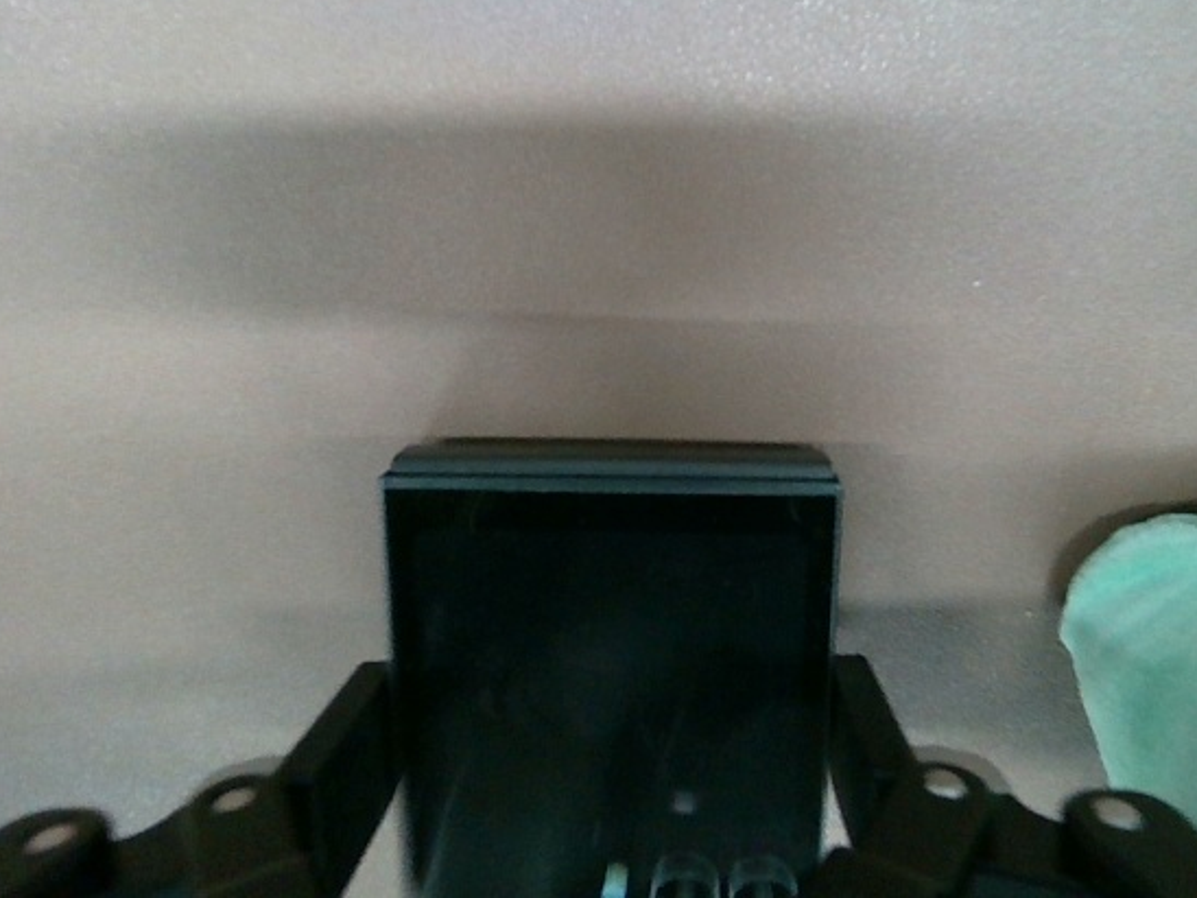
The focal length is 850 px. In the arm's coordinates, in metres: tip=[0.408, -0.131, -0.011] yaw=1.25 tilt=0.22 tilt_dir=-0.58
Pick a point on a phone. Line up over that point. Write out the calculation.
Phone: pixel (612, 647)
Where the gripper would land: (613, 684)
Offset right in the image: about 0.003 m
Offset up in the image: about 0.024 m
Image right, in the arm's axes = (cos(yaw), sin(yaw)) = (cos(1.25), sin(1.25)) = (0.315, 0.949)
Image up, in the arm's axes = (-sin(yaw), cos(yaw)) = (-0.949, 0.315)
Move = offset right * image right + offset up * image up = 0.003 * (0.315, 0.949) + 0.024 * (-0.949, 0.315) = (-0.022, 0.010) m
New position = tip + move = (0.408, -0.131) + (-0.022, 0.010) = (0.386, -0.121) m
Length of the move = sqrt((-0.022)^2 + 0.010^2) = 0.024 m
Lined up to begin with (within 0.02 m)? 0.024 >= 0.02, so no
